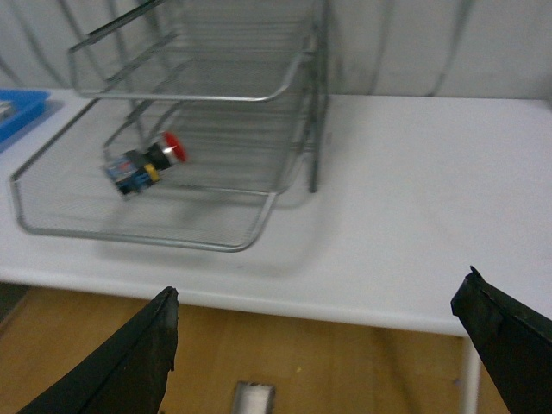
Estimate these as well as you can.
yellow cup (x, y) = not in view
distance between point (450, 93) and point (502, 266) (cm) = 39
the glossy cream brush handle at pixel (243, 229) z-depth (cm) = can't see any glossy cream brush handle
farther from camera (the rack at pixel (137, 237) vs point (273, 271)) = point (273, 271)
